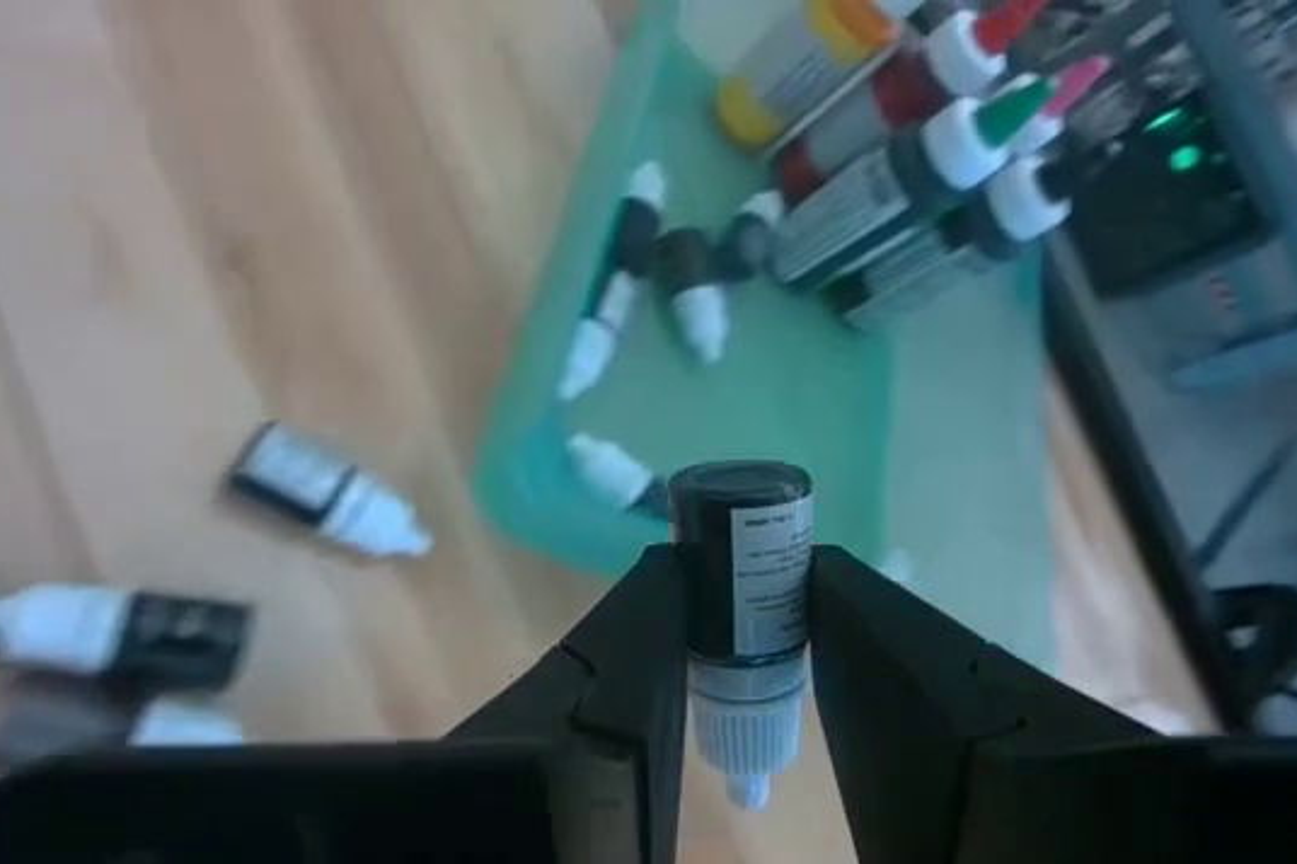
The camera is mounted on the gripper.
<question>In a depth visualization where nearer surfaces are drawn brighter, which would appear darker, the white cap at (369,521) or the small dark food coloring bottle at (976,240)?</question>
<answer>the small dark food coloring bottle</answer>
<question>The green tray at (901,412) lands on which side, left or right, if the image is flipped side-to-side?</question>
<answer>left</answer>
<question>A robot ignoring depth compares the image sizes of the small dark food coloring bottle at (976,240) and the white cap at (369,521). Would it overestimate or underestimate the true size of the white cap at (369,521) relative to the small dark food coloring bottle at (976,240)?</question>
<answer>overestimate</answer>
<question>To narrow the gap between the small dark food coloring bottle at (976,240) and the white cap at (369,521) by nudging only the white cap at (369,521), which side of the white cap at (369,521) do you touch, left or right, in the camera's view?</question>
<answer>left</answer>
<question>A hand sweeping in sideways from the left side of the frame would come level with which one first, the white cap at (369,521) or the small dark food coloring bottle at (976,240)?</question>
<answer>the white cap</answer>
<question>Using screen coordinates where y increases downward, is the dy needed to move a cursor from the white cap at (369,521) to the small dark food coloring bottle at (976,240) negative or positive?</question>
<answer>negative</answer>
